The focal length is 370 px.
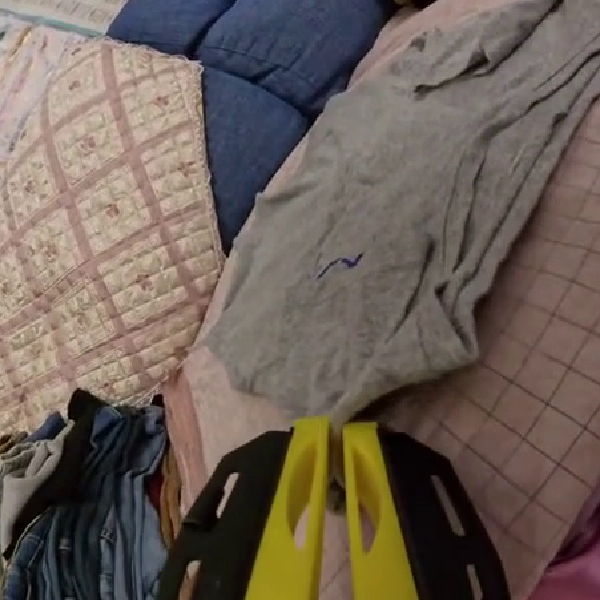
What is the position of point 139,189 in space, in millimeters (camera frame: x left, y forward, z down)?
(506, 1161, -375)

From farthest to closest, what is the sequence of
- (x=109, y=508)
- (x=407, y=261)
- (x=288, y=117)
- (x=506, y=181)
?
(x=288, y=117) > (x=109, y=508) > (x=407, y=261) > (x=506, y=181)

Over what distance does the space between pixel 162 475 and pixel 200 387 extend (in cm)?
29.8

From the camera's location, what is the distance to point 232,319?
0.947 m

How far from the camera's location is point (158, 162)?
1157mm

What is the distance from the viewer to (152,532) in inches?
30.54

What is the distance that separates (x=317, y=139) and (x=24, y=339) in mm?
1241

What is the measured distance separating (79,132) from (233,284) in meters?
0.814

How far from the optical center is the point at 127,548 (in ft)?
2.352

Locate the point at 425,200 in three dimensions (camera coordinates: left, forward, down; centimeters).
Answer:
(-14.0, 42.7, -12.2)

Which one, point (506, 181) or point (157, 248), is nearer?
point (506, 181)

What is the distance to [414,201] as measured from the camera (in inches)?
17.80

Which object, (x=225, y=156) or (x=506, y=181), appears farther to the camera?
(x=225, y=156)

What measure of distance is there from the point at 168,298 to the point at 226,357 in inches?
17.66

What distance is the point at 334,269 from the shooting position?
1.854 feet

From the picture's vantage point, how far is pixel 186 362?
48.60 inches

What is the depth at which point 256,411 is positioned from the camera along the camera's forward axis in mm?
602

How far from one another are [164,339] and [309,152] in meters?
0.737

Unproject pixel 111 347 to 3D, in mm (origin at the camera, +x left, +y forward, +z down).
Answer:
(644, 1202, 127)

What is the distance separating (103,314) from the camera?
1.191 meters

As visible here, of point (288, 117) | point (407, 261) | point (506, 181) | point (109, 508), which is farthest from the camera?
point (288, 117)

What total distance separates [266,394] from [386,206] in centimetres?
33.3
